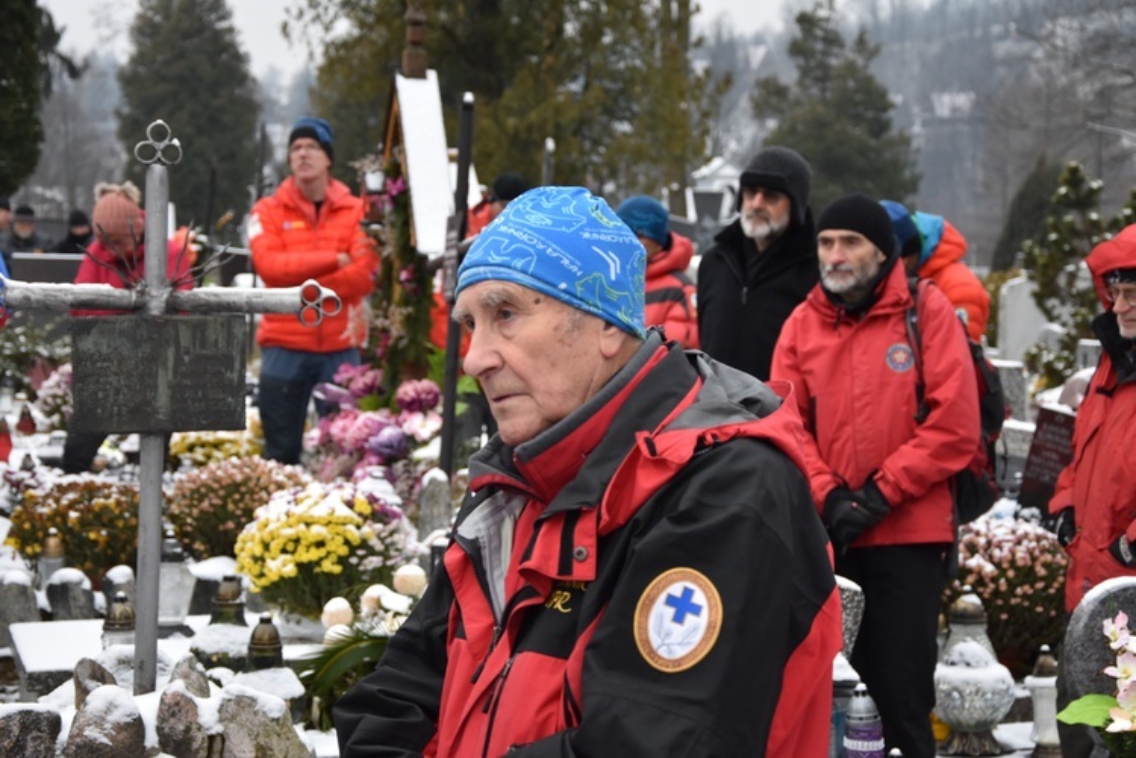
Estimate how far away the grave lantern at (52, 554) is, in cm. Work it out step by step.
Edge pixels: (59, 535), (39, 587)
Real span ≈ 25.8 cm
Span in pixels = √((59 − 39)² + (587 − 535)²) = 56 px
Focal length ≈ 1630 px
Depth = focal length × real span / span in pixels = 1630 × 25.8 / 56 = 751.0 cm
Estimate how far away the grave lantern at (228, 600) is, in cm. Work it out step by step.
Edge pixels: (229, 575), (229, 623)
Real span ≈ 17.9 cm
Span in pixels = 623 − 575 = 48 px
Depth = focal length × real span / span in pixels = 1630 × 17.9 / 48 = 607.9 cm
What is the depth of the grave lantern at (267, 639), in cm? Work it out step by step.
Edge pixels: (265, 614), (265, 669)
Real span ≈ 18.4 cm
Span in pixels = 669 − 614 = 55 px
Depth = focal length × real span / span in pixels = 1630 × 18.4 / 55 = 545.3 cm
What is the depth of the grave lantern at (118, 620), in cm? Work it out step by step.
Edge pixels: (119, 590), (117, 644)
Real span ≈ 18.6 cm
Span in pixels = √((119 − 117)² + (644 − 590)²) = 54 px
Depth = focal length × real span / span in pixels = 1630 × 18.6 / 54 = 561.4 cm
